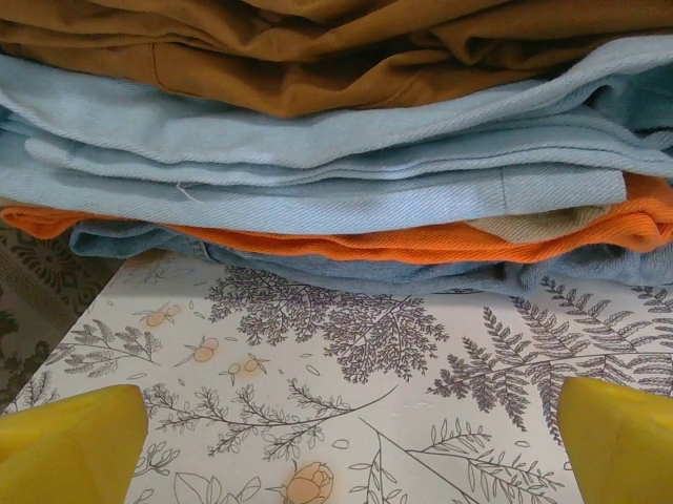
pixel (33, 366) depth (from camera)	0.297 m.
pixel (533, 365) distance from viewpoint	0.178 m.
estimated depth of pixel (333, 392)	0.189 m.
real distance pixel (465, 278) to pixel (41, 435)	0.183 m.
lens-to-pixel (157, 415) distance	0.198 m.
